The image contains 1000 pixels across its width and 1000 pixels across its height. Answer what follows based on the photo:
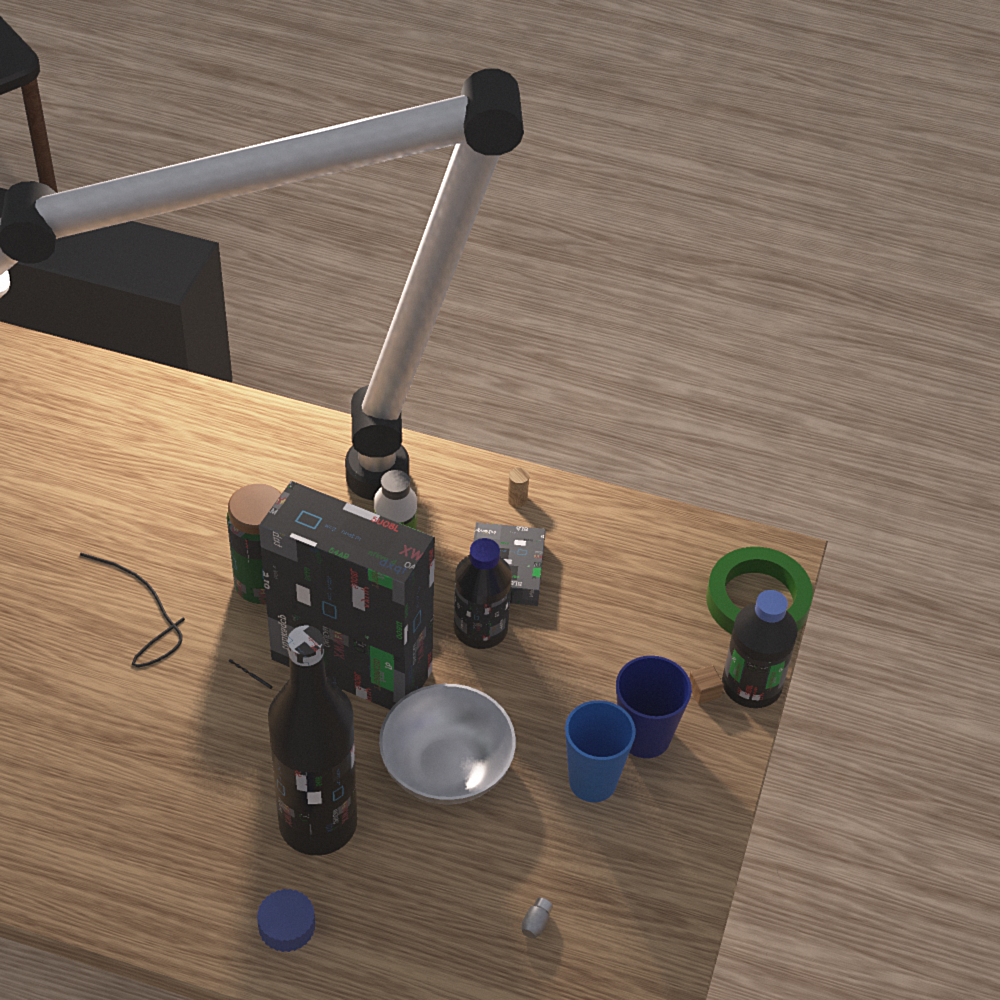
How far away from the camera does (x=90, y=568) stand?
203.4 cm

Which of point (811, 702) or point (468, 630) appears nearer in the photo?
point (468, 630)

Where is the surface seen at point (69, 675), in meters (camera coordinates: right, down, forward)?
(-0.438, 0.179, 1.946)

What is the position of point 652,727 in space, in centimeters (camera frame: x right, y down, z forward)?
(14.8, 22.0, 185.0)

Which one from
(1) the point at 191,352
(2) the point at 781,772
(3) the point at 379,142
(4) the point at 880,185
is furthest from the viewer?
(4) the point at 880,185

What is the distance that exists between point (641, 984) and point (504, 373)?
5.661 feet

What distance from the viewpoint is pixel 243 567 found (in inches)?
77.29

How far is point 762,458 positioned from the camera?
323.8cm

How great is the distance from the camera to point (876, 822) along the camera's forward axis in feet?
9.166

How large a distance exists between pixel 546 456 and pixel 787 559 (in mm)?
1205

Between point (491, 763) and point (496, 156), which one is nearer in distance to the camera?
point (496, 156)

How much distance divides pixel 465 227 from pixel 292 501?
30.9 centimetres

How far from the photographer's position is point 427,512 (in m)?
2.101

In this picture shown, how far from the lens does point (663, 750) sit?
6.256 feet

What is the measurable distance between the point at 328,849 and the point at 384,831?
5.9 cm

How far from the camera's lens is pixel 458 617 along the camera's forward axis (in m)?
1.966

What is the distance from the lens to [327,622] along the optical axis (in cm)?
186.7
